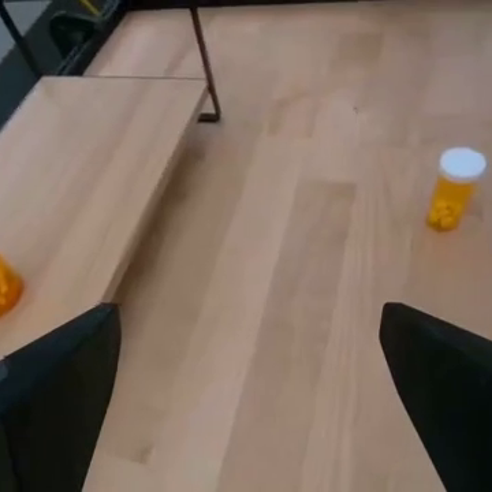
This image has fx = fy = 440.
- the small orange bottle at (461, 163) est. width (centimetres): 2.4
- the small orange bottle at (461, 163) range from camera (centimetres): 28.1
